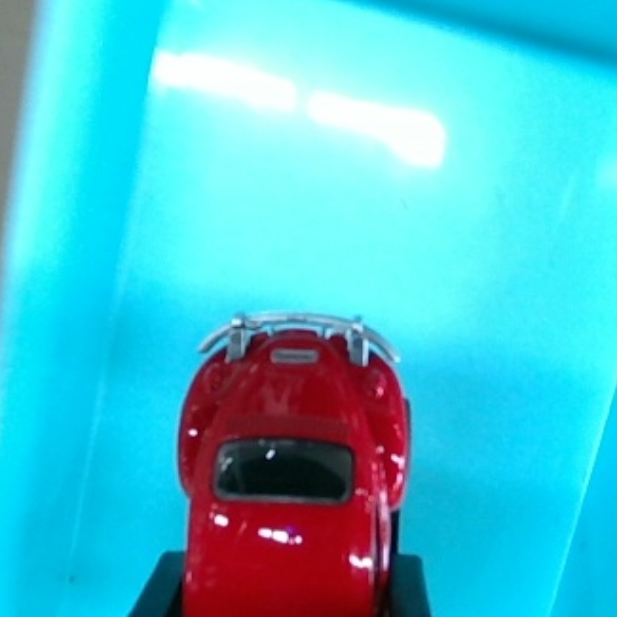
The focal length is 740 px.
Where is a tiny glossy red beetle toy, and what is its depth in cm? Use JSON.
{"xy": [293, 528], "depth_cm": 12.8}
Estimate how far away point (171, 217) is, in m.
0.299
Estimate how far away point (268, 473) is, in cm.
13.2
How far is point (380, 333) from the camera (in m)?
0.312
